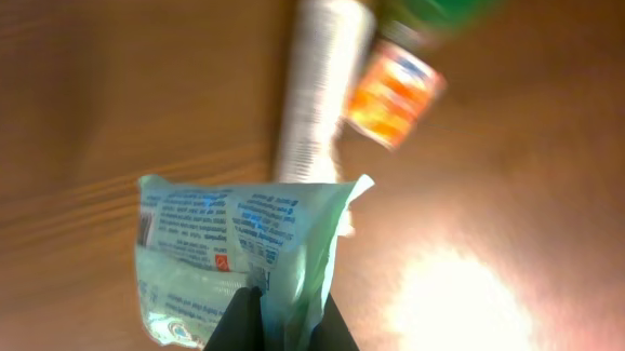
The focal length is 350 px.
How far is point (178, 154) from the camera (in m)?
0.318
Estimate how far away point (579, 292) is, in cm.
34.9
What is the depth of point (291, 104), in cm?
31.1
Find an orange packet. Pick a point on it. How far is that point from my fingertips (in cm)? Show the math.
Where the fingertips would meet: at (275, 308), depth ≈ 9.5 cm
Orange packet: at (400, 86), depth ≈ 30.2 cm
Forward = object depth − fingertip depth = 30.2 − 9.5 = 20.7 cm
Right of the fingertips ≈ 10.8 cm
Down from the fingertips ≈ -11.5 cm
Total distance = √(forward² + right² + down²) = √(20.7² + 10.8² + (-11.5)²) = 26.0 cm
